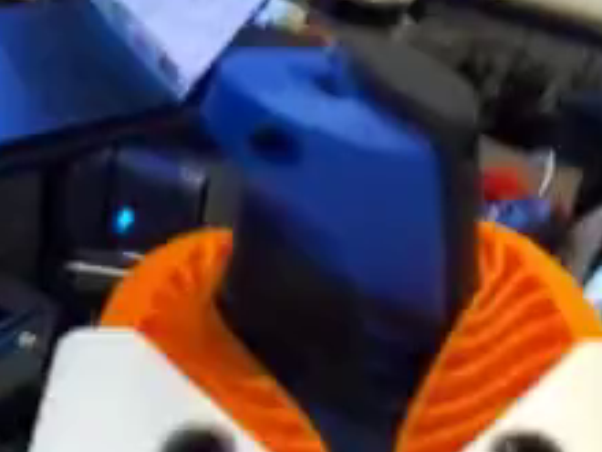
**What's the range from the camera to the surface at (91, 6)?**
1.306 m

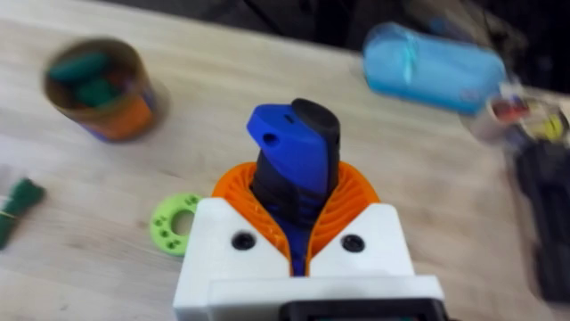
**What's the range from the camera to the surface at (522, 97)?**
0.594 m

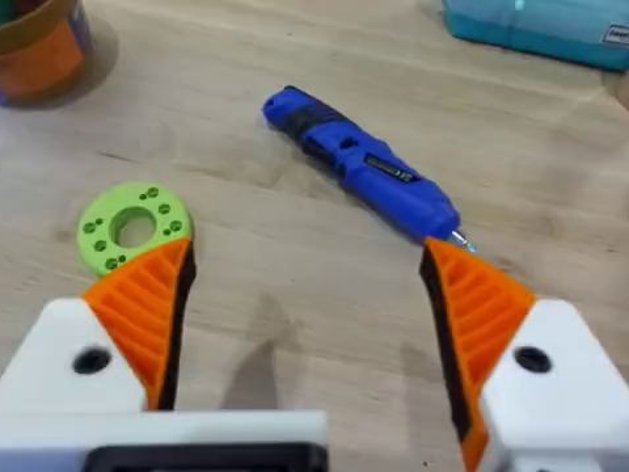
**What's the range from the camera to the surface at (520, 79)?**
0.428 m

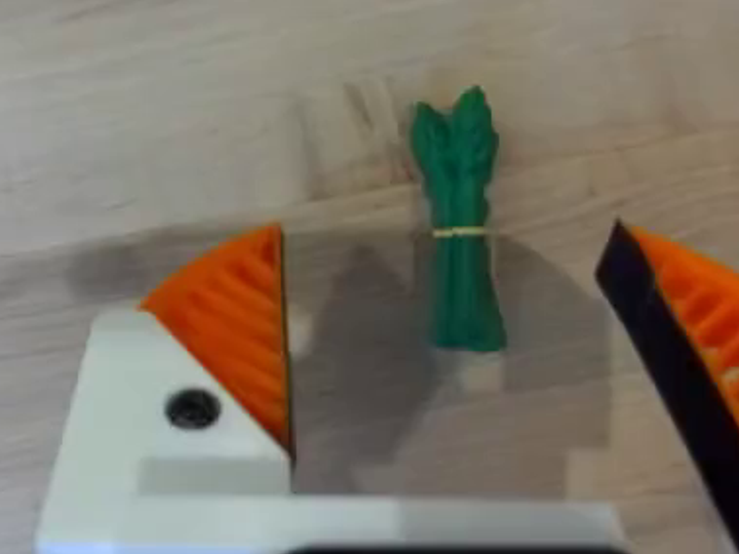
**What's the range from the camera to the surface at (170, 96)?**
0.187 m

